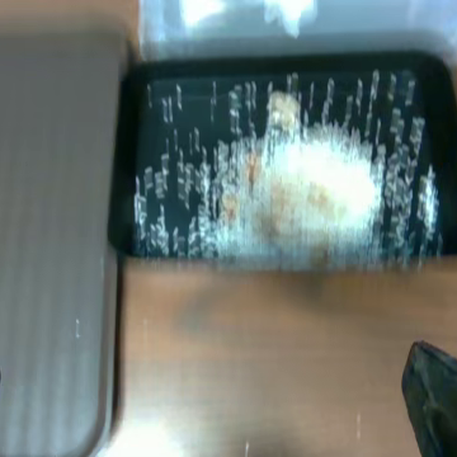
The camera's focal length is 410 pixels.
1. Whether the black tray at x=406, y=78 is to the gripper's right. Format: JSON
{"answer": true}
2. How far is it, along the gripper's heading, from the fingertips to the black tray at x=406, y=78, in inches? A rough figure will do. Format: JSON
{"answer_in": 12}
